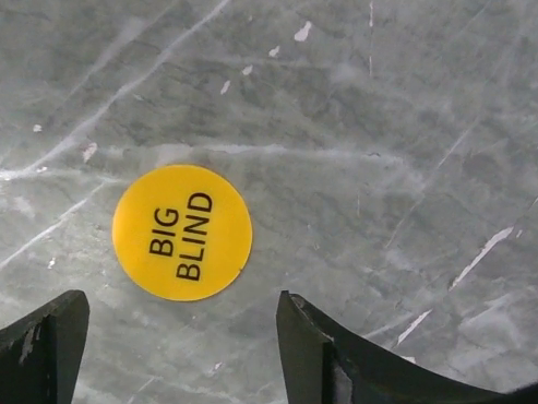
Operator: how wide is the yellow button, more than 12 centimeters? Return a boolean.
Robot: False
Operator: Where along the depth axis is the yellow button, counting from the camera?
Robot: Roughly 17.0 centimeters
